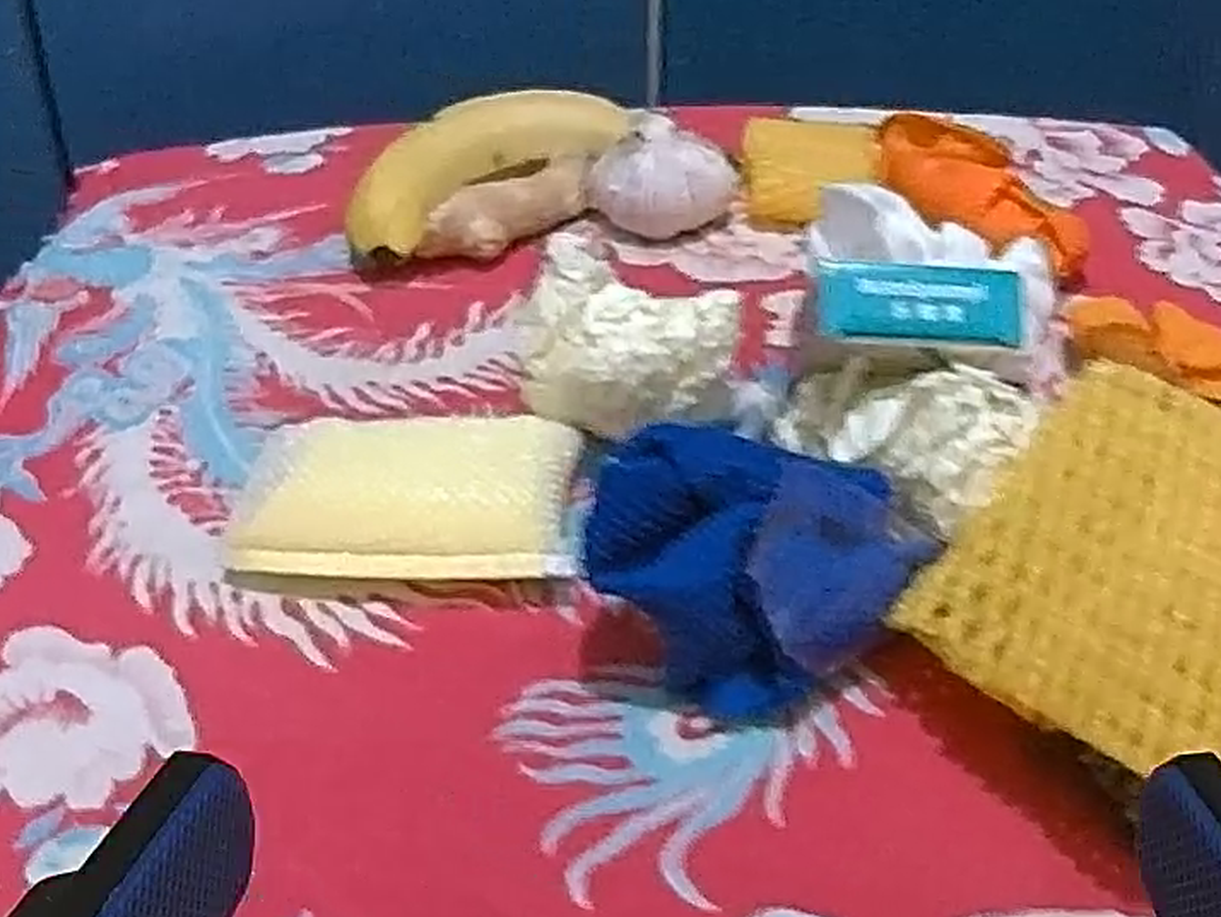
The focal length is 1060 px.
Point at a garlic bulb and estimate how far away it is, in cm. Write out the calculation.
Location: (657, 178)
Edge pixels: (614, 145), (710, 222)
Size in pixels = sqrt((710 - 614)**2 + (222 - 145)**2) = 123 px
Actual size ~ 4.7 cm
Distance = focal length * actual size / size in pixels = 1060 * 4.7 / 123 = 40.5 cm
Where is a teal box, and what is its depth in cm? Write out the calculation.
Location: (866, 301)
Edge pixels: (815, 302), (1024, 308)
Size in pixels = sqrt((1024 - 815)**2 + (308 - 302)**2) = 209 px
Actual size ~ 5.0 cm
Distance = focal length * actual size / size in pixels = 1060 * 5.0 / 209 = 25.4 cm
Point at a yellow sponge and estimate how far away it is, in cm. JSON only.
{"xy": [1151, 587], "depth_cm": 19.5}
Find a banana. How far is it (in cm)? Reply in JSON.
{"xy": [476, 139], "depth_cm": 41.0}
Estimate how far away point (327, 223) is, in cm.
40.9
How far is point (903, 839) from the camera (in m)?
0.210
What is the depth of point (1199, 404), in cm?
20.8
